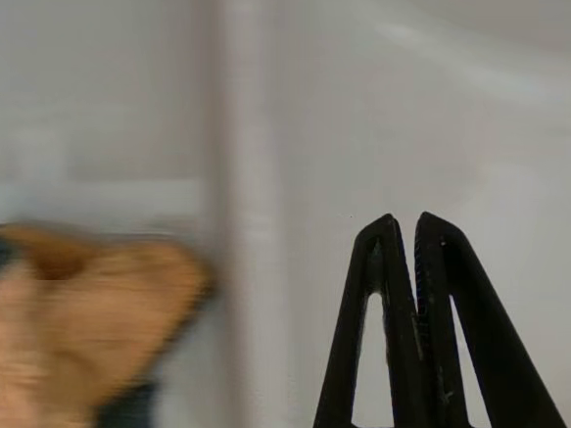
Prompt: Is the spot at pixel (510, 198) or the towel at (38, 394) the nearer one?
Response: The towel at (38, 394)

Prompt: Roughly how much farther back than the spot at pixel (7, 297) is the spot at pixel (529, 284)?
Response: 145 millimeters

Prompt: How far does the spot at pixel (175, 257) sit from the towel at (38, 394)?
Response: 71 millimeters

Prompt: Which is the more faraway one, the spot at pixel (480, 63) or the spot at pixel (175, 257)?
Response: The spot at pixel (480, 63)

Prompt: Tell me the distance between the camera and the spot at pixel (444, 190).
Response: 351 millimeters

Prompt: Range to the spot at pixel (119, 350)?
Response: 244 millimeters

